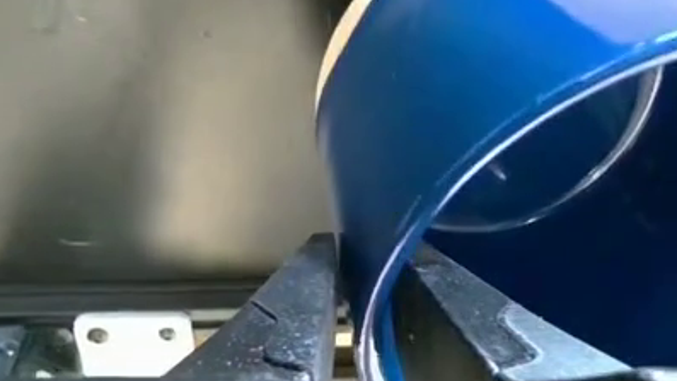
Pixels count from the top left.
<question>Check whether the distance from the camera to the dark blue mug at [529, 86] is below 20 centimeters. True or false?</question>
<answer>true</answer>
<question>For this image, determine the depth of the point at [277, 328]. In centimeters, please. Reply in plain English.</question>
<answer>The point at [277, 328] sits about 6.8 centimeters away.</answer>
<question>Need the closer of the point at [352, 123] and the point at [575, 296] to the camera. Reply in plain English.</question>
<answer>The point at [352, 123] is in front.</answer>
